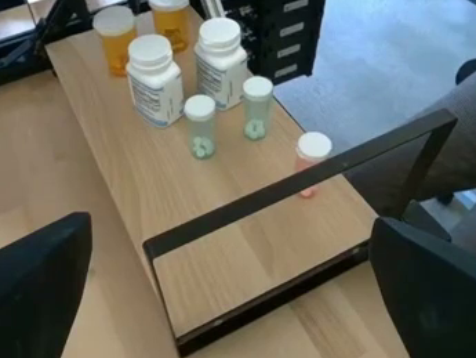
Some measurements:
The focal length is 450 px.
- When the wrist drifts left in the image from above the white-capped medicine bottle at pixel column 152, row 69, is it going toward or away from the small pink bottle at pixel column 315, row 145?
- away from
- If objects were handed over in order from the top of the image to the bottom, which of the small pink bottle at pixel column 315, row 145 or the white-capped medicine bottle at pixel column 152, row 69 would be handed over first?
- the white-capped medicine bottle
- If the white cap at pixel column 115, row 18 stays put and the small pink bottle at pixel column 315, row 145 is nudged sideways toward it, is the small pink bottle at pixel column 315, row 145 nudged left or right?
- left
